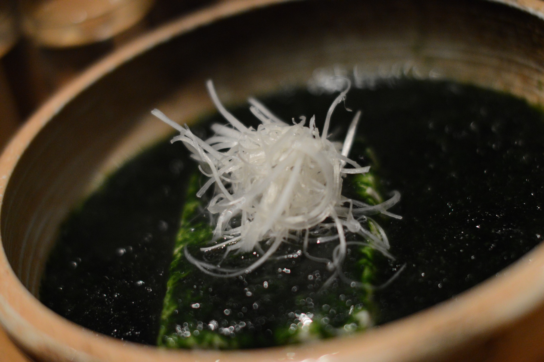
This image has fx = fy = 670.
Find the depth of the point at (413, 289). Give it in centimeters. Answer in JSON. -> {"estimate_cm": 15.2}
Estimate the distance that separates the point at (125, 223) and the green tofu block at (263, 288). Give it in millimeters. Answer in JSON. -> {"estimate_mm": 56}
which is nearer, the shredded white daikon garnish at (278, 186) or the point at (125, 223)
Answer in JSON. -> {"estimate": "shredded white daikon garnish at (278, 186)"}
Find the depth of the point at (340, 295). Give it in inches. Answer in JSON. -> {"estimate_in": 5.8}
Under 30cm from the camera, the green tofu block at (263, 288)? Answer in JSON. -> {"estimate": true}
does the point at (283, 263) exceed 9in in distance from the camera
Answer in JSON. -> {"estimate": false}
